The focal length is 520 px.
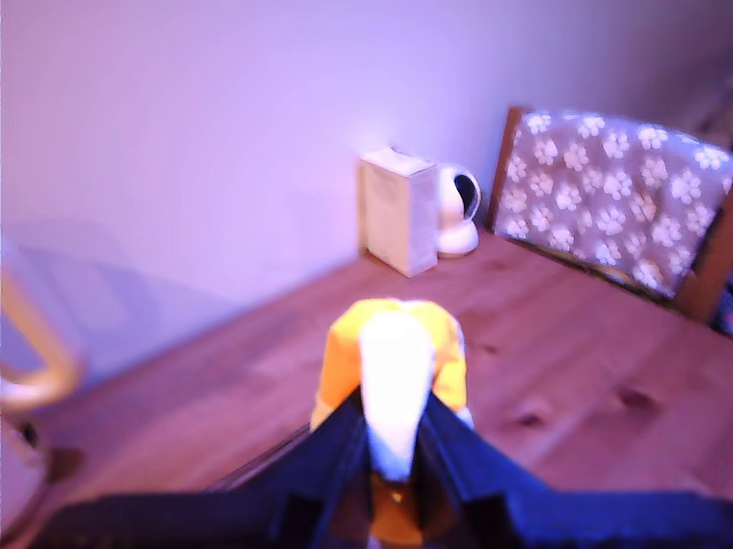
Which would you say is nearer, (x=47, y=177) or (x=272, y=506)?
(x=272, y=506)

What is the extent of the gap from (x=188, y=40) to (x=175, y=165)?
115mm

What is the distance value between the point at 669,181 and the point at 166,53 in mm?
544

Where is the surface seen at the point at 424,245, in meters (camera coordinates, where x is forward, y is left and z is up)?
(0.668, -0.070, 0.044)

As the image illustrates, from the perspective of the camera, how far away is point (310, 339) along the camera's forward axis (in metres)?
0.595

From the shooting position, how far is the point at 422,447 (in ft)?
0.319

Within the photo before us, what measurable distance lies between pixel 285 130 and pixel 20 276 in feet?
0.978

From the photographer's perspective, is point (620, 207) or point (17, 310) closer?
point (17, 310)

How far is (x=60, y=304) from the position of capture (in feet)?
1.649

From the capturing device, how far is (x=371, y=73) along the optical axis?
601 mm

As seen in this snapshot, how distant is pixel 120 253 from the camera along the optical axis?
51.7 centimetres

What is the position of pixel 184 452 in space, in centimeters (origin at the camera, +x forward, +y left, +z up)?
(47.7, 17.0, -16.0)

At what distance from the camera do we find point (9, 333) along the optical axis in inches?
17.36

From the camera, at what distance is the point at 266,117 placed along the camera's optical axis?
545 millimetres

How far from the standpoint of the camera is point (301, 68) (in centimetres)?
54.5

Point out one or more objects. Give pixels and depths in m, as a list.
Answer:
- footbag (395,365): 0.099 m

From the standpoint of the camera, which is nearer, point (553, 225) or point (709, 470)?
point (709, 470)

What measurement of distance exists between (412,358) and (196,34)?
466 millimetres
